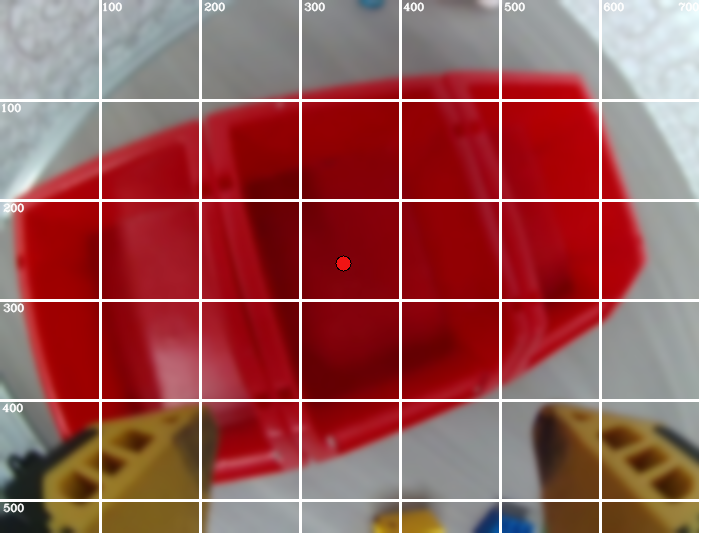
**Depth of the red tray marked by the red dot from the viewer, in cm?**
approximately 22.7 centimeters

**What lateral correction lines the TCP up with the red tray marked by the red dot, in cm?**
1.6 centimeters left

